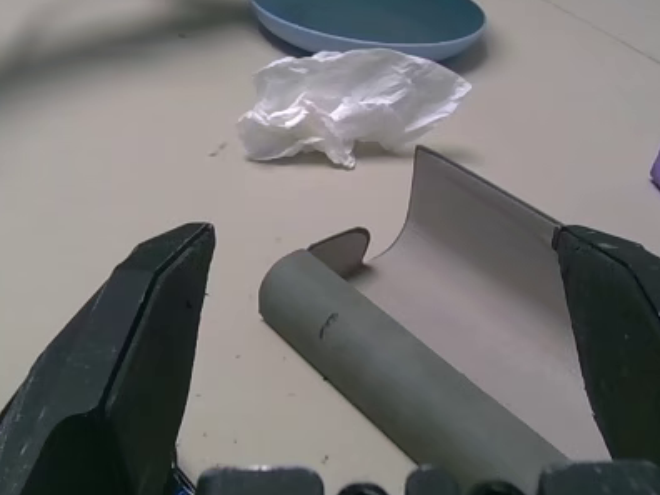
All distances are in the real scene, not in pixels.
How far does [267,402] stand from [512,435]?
80mm

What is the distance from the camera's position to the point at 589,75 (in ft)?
1.65

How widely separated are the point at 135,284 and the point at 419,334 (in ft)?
0.58

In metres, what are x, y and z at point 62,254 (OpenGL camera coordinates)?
(-0.110, -0.003, -0.269)

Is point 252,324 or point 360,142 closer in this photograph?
point 252,324

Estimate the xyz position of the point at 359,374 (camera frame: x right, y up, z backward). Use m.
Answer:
(0.009, -0.041, -0.219)

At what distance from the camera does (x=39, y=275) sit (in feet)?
0.84

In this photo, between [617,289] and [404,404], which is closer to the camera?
[617,289]

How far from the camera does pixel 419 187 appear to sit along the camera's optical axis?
11.27 inches

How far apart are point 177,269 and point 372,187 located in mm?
244

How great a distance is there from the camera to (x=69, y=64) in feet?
1.34

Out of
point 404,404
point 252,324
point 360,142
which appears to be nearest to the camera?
point 404,404

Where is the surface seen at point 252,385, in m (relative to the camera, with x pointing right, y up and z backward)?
(-0.027, -0.047, -0.231)

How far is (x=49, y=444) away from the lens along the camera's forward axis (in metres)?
0.07

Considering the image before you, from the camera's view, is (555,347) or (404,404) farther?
(555,347)

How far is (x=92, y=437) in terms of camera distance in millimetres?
80

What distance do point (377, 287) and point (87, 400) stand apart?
0.20 m

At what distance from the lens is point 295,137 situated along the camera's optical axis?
0.35 m

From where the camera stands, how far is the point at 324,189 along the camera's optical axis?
1.097 feet

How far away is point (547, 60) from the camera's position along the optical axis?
0.52m

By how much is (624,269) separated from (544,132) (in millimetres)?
336

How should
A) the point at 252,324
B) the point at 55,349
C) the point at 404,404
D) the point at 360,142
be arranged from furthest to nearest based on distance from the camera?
the point at 360,142 → the point at 252,324 → the point at 404,404 → the point at 55,349

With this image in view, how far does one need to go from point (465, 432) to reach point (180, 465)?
86 millimetres
